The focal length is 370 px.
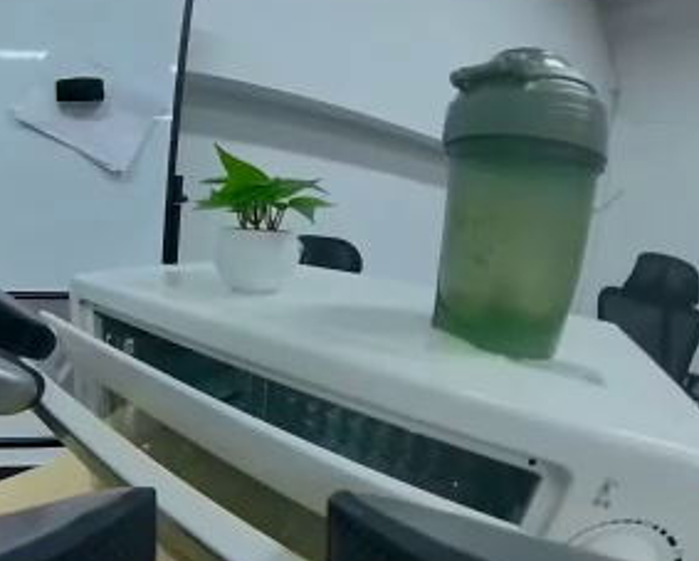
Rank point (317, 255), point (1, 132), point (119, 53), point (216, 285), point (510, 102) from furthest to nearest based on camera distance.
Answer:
point (317, 255)
point (119, 53)
point (1, 132)
point (216, 285)
point (510, 102)

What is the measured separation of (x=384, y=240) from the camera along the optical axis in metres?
1.67

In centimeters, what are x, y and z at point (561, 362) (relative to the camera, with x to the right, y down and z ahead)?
(11.2, 4.0, 19.0)

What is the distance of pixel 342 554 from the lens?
0.266 feet

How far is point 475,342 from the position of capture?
0.20 metres

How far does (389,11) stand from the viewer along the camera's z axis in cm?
132.5

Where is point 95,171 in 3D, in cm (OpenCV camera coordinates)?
(-58.7, -27.4, 73.4)

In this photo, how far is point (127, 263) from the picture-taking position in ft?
2.69

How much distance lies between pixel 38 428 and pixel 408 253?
1611mm

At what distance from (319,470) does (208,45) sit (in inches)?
48.38

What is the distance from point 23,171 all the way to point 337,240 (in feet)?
3.54

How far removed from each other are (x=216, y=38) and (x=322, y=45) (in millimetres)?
374

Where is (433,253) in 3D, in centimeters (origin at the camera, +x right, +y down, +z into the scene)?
(40.9, -13.2, 185.7)

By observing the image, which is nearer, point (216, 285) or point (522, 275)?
point (522, 275)

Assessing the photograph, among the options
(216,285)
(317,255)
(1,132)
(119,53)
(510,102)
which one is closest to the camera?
(510,102)

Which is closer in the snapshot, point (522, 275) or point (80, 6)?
point (522, 275)

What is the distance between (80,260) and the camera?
0.75 metres

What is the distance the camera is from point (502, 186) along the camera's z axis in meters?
0.18

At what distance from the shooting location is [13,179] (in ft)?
2.04

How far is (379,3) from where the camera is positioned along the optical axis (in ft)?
4.25

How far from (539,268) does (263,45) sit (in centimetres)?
121.6

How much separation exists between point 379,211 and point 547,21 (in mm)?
1627
